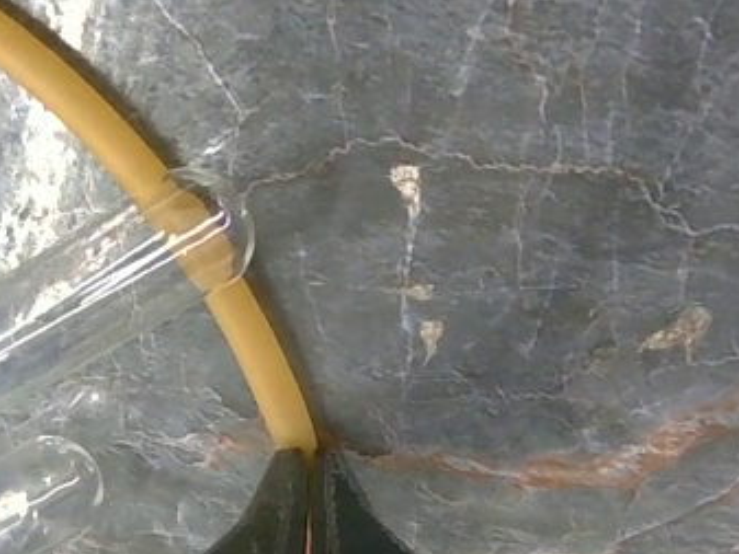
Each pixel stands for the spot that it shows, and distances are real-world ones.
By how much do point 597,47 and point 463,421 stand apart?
62 mm

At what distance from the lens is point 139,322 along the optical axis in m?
0.14

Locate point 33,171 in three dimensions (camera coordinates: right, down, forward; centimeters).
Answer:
(-5.5, -1.7, 13.8)

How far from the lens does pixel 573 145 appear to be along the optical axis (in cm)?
12.7

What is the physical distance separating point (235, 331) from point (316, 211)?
2.5cm

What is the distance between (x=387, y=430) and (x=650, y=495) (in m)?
0.05

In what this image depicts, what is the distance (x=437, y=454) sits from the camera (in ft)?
0.48

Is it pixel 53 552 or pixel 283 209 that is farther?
pixel 53 552

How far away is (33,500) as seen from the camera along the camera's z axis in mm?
160

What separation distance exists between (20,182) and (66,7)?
0.096ft

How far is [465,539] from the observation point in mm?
151

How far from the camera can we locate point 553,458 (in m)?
0.14

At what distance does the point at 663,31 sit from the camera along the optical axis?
0.12 m

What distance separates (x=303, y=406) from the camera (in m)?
0.15

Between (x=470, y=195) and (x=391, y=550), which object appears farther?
(x=470, y=195)

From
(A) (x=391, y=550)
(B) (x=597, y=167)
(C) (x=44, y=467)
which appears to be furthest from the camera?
(C) (x=44, y=467)

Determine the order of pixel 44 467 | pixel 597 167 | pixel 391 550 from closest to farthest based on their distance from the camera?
pixel 391 550
pixel 597 167
pixel 44 467

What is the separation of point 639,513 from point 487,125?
7.1 centimetres

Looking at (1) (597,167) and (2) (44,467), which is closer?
(1) (597,167)

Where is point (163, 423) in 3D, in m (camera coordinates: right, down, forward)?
(-0.037, 0.026, 0.151)

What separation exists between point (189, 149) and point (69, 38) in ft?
0.08

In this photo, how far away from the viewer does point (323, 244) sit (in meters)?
0.14

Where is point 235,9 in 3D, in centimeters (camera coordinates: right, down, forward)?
(-1.9, -3.8, 12.6)
